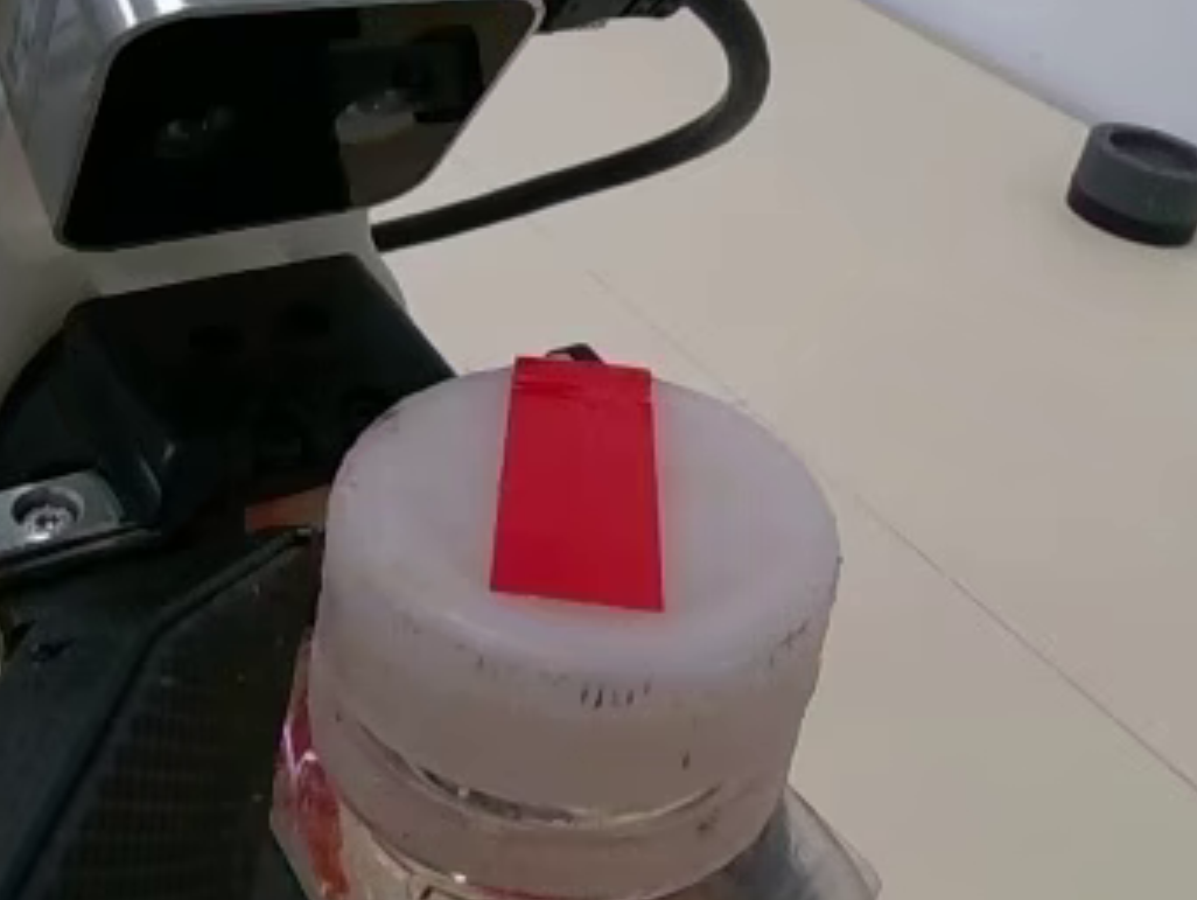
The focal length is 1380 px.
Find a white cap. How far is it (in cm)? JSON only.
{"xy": [551, 751], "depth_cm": 10.0}
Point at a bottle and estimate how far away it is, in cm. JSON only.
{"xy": [568, 873], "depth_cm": 10.6}
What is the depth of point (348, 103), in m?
0.13
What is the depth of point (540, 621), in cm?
9.9
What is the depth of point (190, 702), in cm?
7.8
